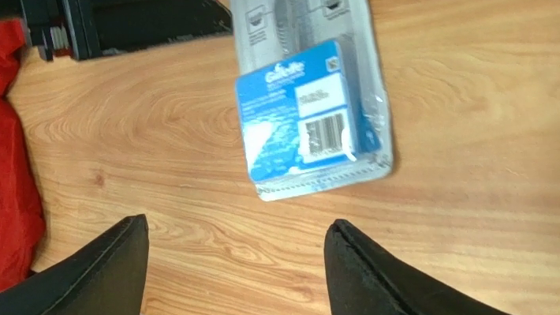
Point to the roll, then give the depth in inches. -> I can't spot any roll.
Can you see the pack? (Y/N) -> Y
